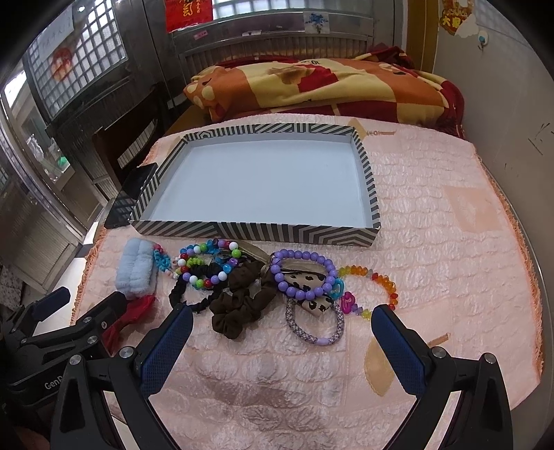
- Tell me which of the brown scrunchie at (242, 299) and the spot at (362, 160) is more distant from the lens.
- The spot at (362, 160) lies farther out.
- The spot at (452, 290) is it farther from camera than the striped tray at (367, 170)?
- No
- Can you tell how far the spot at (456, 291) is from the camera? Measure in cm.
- Approximately 19.3 centimetres.
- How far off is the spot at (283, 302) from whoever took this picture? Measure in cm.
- Around 21.4 centimetres.
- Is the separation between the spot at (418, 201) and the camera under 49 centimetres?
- Yes
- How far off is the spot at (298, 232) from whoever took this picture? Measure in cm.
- Maybe 22.5 centimetres.
